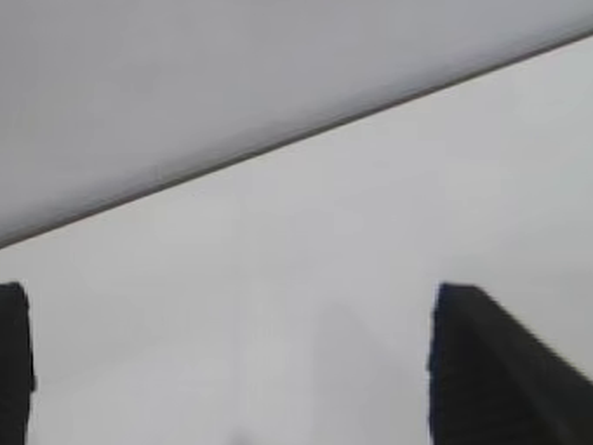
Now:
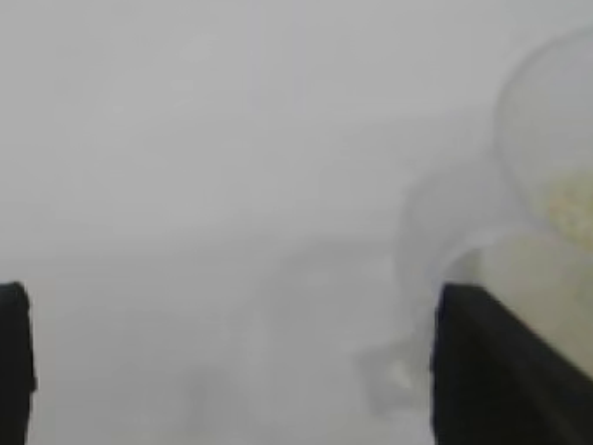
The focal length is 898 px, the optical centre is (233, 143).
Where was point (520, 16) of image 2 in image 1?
out of view
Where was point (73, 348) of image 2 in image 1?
out of view
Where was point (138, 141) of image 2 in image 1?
out of view
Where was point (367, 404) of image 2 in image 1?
out of view
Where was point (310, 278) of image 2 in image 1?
out of view
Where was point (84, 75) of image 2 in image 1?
out of view
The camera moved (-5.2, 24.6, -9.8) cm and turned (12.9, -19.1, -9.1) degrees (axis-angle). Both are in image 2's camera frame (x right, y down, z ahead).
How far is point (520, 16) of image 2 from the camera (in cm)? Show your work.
In image 1: out of view, so can't triangulate
Depth ~ 30.2 cm
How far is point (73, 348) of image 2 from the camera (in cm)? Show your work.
In image 1: out of view, so can't triangulate
Depth ~ 22.1 cm
